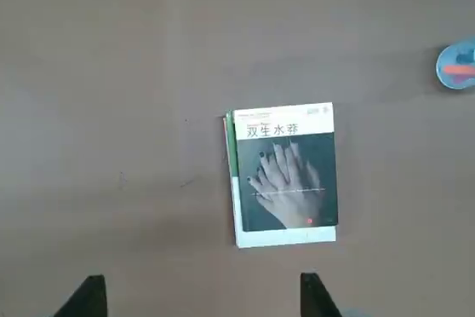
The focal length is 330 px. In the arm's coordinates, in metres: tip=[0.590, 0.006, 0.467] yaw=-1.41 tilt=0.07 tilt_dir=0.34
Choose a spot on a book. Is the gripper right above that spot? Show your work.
Book: at (280, 147)
Going straight down, the gripper lands at: (223, 177)
Offset right in the image ≈ 0.097 m
Offset up in the image ≈ 0.056 m
Image right, in the arm's axes = (cos(yaw), sin(yaw)) = (cos(-1.41), sin(-1.41)) = (0.160, -0.987)
Image up, in the arm's axes = (-sin(yaw), cos(yaw)) = (0.987, 0.160)
Move = offset right × image right + offset up × image up = 0.097 × (0.160, -0.987) + 0.056 × (0.987, 0.160) = (0.071, -0.087) m
Goal = tip + move = (0.590, 0.006) + (0.071, -0.087) = (0.661, -0.081) m
Distance to move = √(0.071² + (-0.087)²) = 0.112 m
Lined up (within 0.02 m)? 0.112 ≥ 0.02, so no
